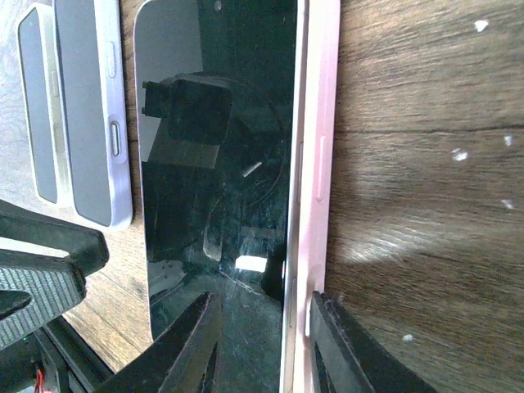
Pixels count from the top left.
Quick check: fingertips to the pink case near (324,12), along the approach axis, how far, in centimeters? Still 2.0 centimeters.
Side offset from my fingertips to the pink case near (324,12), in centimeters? My estimate is 1.4 centimeters to the right.
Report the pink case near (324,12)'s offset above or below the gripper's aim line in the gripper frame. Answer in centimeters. It's 8.0 centimeters up.
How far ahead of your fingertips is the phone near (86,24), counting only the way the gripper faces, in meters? Estimated 0.122 meters.
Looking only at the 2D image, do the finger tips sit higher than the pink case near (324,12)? No.
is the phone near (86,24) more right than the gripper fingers no
